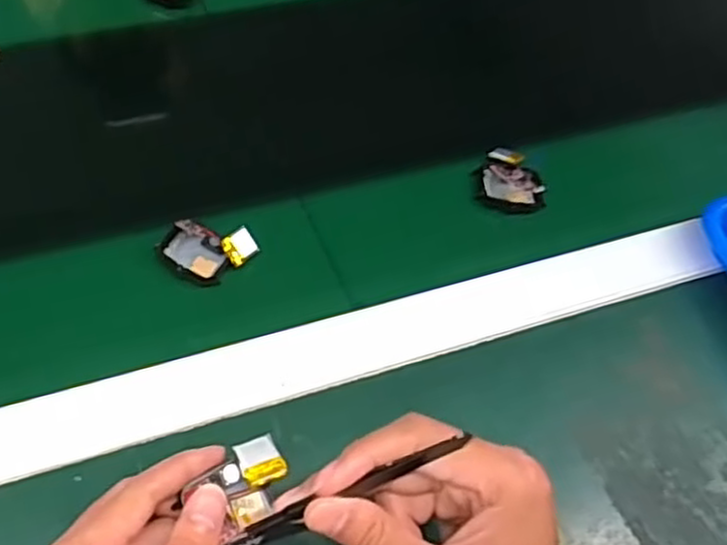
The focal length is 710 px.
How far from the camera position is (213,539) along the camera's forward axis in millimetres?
309

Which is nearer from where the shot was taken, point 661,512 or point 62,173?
point 661,512

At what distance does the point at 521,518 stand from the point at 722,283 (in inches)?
11.60

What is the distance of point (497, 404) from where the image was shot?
447 mm

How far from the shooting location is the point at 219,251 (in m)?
0.451

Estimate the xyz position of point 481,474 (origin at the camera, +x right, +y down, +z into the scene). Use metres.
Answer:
(0.044, 0.082, 0.317)

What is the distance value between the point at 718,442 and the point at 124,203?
0.698 m

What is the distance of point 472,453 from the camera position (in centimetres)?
31.9

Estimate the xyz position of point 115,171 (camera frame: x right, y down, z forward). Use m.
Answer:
(-0.330, -0.134, 0.887)

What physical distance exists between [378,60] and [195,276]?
457 millimetres

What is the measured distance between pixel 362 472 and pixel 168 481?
0.086m

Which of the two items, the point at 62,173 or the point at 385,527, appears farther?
the point at 62,173

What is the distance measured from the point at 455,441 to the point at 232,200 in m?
0.642

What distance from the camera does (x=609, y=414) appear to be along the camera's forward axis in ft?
1.506

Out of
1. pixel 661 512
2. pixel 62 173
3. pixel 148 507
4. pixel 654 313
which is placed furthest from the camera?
pixel 62 173

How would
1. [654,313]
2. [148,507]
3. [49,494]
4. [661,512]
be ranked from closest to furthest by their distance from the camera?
[148,507] → [49,494] → [661,512] → [654,313]

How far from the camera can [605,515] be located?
0.428 meters

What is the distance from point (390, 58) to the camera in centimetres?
80.2

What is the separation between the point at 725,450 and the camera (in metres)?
0.467

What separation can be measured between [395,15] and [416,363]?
468mm

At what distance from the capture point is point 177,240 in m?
0.451

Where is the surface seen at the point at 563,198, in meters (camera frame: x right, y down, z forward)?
(0.136, -0.055, 0.544)
